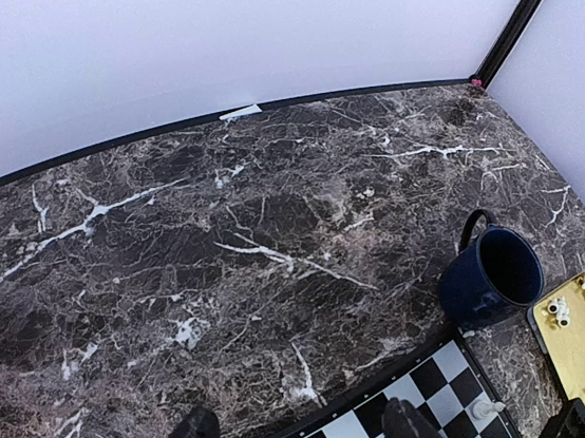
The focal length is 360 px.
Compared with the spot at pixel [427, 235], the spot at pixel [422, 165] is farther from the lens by 6.8 centimeters.
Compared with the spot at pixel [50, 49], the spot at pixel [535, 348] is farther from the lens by 6.9 centimeters.
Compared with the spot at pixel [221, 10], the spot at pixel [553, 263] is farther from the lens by 7.9 centimeters.
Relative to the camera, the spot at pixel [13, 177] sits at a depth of 34.5 centimeters.
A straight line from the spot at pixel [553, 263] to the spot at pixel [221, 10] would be 56.0 centimeters long.
